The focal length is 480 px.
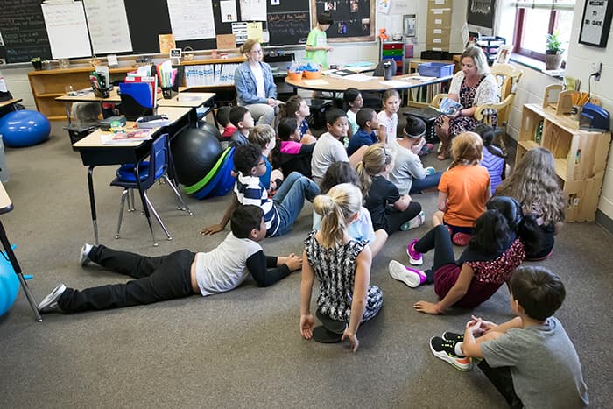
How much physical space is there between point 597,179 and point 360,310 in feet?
7.56

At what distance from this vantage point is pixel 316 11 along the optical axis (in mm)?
7203

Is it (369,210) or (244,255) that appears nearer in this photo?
(244,255)

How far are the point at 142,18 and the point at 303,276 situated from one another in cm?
639

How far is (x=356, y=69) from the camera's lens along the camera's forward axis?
6.02 m

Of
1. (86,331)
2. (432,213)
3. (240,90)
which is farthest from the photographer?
(240,90)

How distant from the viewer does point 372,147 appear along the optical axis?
10.1ft

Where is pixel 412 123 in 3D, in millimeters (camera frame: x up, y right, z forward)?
(652, 852, 3812)

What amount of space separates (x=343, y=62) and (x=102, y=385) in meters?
6.28

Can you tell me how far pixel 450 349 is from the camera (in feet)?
7.22

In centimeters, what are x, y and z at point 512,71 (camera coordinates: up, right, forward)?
(139, 215, 496)

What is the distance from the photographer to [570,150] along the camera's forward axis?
3385 mm

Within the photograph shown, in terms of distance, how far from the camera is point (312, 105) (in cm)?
604

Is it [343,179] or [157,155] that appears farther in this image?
[157,155]

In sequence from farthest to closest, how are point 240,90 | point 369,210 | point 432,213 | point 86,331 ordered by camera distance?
point 240,90
point 432,213
point 369,210
point 86,331

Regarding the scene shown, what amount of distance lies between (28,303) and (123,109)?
1.93m

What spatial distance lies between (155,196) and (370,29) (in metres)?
4.52

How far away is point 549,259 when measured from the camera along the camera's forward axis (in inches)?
118

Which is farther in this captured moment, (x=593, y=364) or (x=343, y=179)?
(x=343, y=179)

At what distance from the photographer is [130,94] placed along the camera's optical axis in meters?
4.09

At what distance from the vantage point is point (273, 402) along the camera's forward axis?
2.03 m

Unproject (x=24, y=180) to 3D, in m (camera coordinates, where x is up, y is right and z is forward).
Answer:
(0.25, -2.97, 5.02)

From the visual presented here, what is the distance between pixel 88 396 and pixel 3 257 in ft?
3.68
